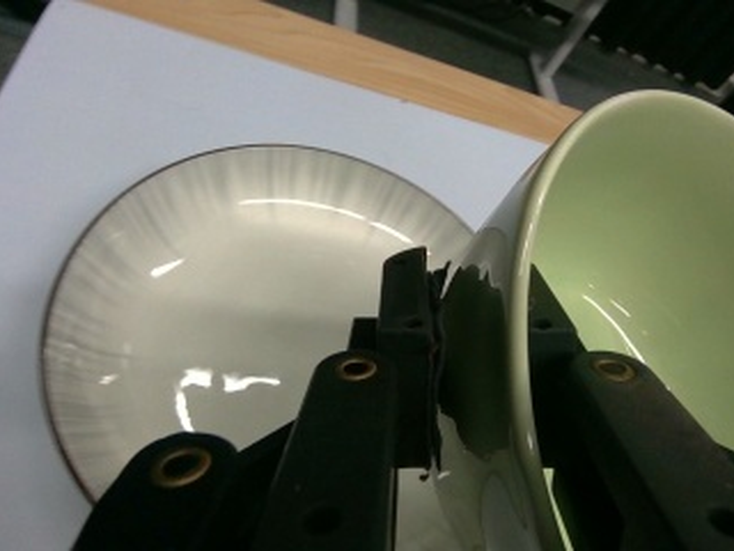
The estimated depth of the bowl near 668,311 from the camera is 17 centimetres.
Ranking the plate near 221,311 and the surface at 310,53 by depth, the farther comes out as the surface at 310,53.
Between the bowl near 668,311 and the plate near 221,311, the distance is 17 centimetres.
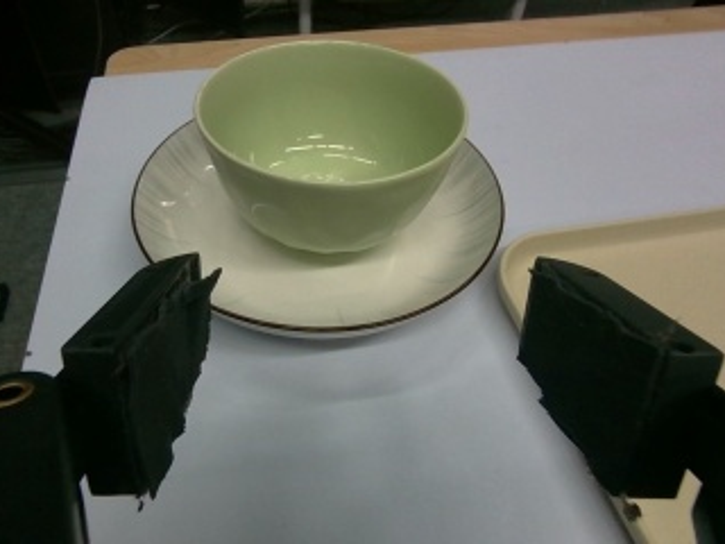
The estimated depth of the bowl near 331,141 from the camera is 28 centimetres.
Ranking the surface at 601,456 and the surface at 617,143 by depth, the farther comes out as the surface at 617,143.
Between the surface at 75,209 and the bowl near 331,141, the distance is 15 centimetres.
